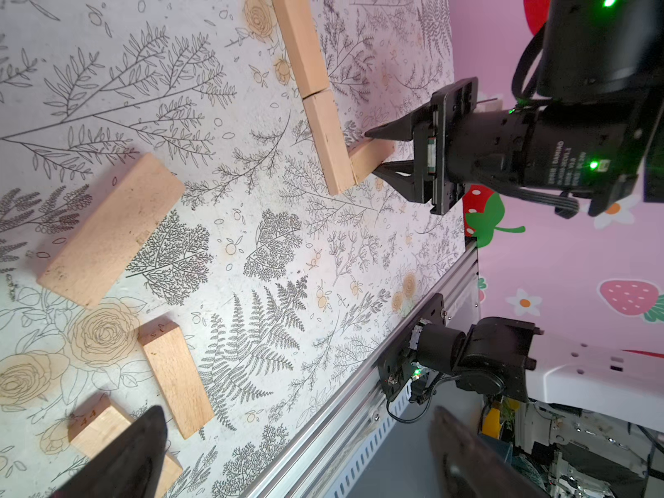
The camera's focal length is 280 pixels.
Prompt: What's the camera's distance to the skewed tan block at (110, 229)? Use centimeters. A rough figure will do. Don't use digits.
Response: fifteen centimetres

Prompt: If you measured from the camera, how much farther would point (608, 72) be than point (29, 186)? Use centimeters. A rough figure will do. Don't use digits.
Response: three centimetres

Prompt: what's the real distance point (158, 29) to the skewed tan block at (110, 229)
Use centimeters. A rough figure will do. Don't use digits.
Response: twelve centimetres

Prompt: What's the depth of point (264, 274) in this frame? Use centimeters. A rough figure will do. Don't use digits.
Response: twenty-four centimetres

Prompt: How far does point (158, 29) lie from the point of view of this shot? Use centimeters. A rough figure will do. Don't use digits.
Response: seventeen centimetres

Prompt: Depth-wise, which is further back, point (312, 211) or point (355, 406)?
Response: point (355, 406)

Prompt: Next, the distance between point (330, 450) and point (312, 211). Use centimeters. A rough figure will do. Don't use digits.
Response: twenty-six centimetres

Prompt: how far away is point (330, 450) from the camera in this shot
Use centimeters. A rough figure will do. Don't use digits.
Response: thirty-two centimetres

